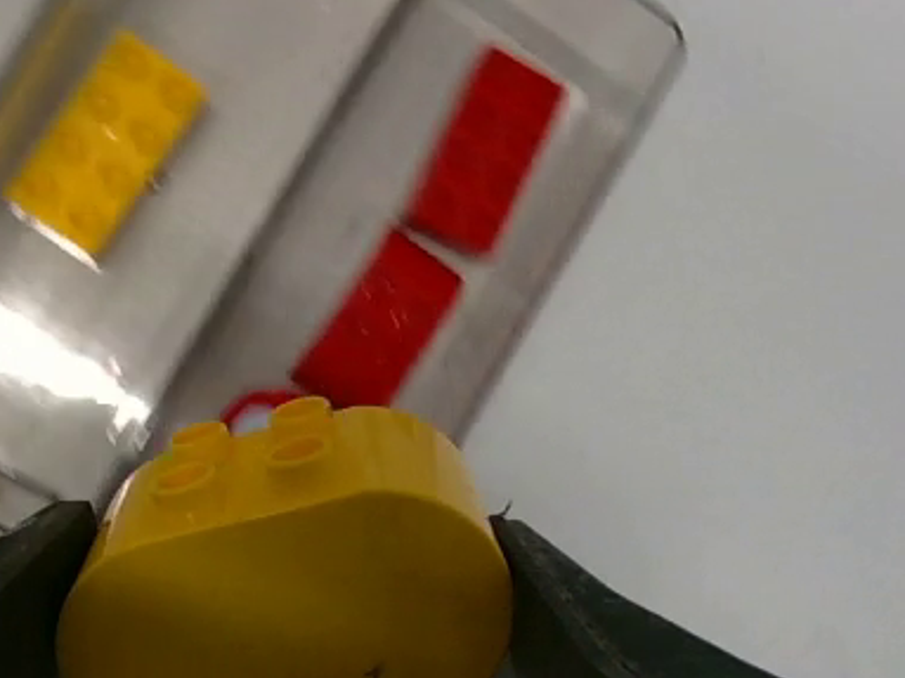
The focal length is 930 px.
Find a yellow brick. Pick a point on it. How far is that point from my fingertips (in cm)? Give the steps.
Where the fingertips would meet: at (285, 535), depth ≈ 14.9 cm
Yellow brick: at (79, 185), depth ≈ 28.4 cm
Ahead = object depth - fingertip depth = 28.4 - 14.9 = 13.5 cm
Right of the fingertips ≈ -6.9 cm
Down from the fingertips ≈ -9.2 cm
Distance = sqrt(ahead^2 + right^2 + down^2) = sqrt(13.5^2 + (-6.9)^2 + (-9.2)^2) = 17.7 cm
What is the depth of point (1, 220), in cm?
30.1
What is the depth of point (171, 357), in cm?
31.3
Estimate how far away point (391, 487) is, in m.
0.117
